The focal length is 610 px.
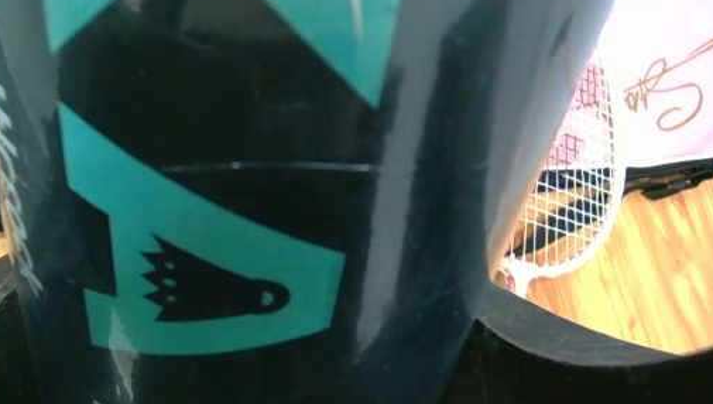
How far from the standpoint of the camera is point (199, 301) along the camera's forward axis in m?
0.060

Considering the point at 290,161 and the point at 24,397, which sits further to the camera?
the point at 24,397

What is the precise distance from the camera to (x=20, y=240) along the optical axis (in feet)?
0.204

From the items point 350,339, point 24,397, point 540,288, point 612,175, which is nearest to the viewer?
point 350,339

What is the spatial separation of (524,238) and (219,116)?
0.367 meters

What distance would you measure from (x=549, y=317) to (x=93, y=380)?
63 mm

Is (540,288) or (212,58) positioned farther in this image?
(540,288)

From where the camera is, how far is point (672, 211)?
51.3cm

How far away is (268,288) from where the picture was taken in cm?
6.0

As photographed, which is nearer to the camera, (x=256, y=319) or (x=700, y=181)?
(x=256, y=319)

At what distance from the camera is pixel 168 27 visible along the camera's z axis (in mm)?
44

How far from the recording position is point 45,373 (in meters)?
0.077

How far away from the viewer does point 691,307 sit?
50.7 centimetres

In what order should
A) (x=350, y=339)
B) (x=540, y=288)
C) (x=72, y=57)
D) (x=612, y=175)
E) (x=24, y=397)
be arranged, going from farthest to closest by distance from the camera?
(x=612, y=175), (x=540, y=288), (x=24, y=397), (x=350, y=339), (x=72, y=57)

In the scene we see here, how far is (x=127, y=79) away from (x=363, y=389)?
46 mm

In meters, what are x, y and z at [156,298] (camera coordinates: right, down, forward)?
(-0.020, 0.010, 0.060)

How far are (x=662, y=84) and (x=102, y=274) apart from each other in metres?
0.527

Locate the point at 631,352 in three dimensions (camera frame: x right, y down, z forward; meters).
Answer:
(0.030, 0.017, 0.074)

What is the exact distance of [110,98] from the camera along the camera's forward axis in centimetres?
4.7

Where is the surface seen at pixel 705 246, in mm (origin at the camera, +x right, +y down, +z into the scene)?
(273, 34, 533)

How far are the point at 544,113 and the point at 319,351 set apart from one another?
3.4 centimetres

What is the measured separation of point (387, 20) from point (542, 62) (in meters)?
0.018

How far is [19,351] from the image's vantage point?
8.9cm
